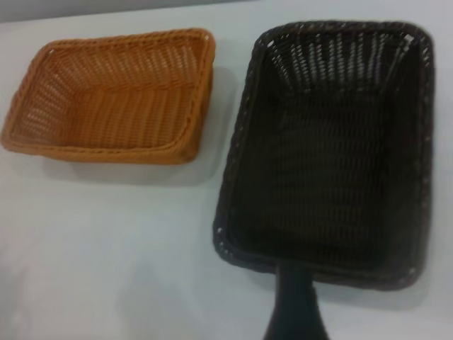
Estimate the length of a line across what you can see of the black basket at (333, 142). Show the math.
Actual size ≈ 19.9 cm
Edge pixels: (232, 136), (432, 161)
Size in the image = sqrt((432 - 232)^2 + (161 - 136)^2) = 202 px
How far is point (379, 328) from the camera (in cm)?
44.4
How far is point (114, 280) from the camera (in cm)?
56.2
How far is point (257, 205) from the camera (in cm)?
50.6
